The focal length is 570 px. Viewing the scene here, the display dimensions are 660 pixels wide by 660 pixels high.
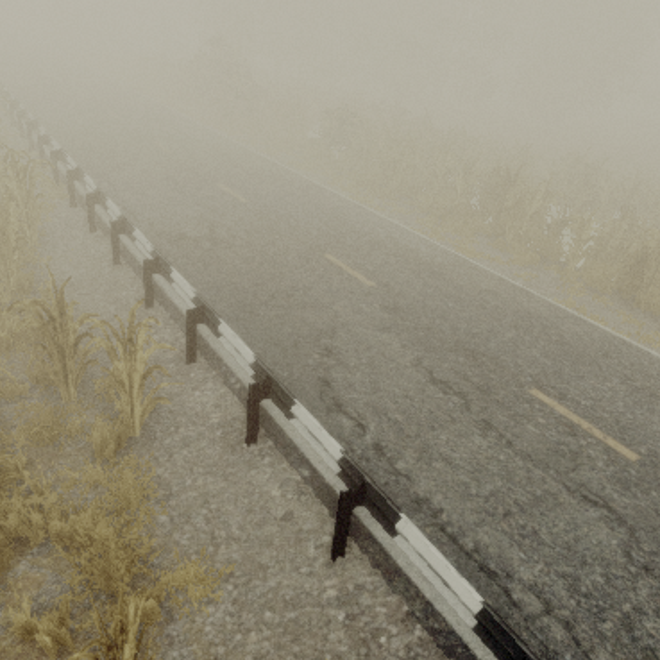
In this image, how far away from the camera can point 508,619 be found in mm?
4980

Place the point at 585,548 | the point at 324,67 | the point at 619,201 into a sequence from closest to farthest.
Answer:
the point at 585,548, the point at 619,201, the point at 324,67

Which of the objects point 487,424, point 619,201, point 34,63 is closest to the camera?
point 487,424

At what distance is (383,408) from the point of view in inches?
302

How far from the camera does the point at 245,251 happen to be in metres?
12.4

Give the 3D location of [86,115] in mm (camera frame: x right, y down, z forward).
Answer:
(-9828, -8698, 24274)

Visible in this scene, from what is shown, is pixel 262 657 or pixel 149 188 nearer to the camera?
pixel 262 657

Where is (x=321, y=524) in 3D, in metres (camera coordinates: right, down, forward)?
(-0.08, 2.06, 5.98)

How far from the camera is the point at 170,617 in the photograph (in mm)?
4950

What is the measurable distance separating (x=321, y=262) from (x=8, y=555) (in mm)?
8251

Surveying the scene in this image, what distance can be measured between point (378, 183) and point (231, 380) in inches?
560

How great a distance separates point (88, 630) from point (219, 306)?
595cm

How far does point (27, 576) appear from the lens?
5.21 metres

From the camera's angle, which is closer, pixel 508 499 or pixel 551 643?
pixel 551 643

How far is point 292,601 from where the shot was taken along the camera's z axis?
5.18 metres

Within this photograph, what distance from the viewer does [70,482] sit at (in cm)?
611

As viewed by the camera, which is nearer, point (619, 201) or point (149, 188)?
point (149, 188)

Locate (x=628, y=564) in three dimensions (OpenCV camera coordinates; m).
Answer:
(3.05, 2.39, 5.57)

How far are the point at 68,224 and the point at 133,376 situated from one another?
8.16 m

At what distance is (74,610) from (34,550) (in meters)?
0.85

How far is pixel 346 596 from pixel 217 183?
14.0m

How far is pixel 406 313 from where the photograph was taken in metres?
10.4

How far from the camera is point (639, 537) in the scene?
590 cm
